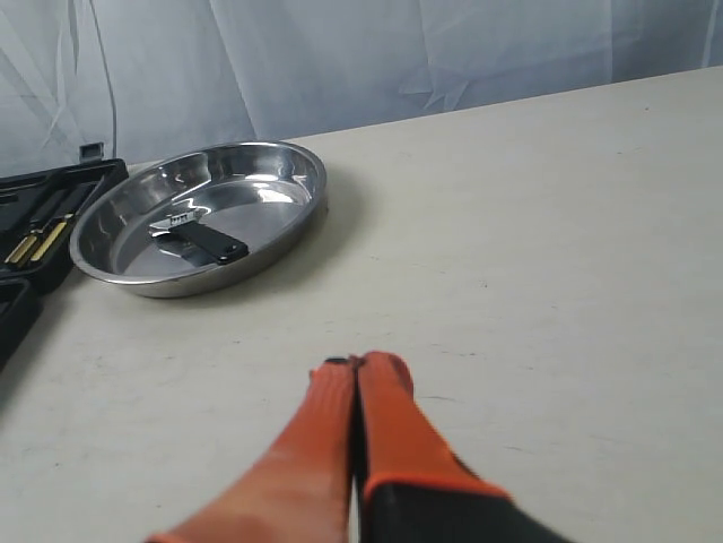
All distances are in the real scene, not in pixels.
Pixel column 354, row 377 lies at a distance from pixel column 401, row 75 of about 65.4 cm.
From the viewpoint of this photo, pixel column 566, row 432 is 30.0 cm away.
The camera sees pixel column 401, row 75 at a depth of 70.7 cm.
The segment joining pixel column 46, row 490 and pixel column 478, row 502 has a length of 35.2 cm.
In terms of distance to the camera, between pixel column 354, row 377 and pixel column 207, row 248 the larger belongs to pixel column 207, row 248.
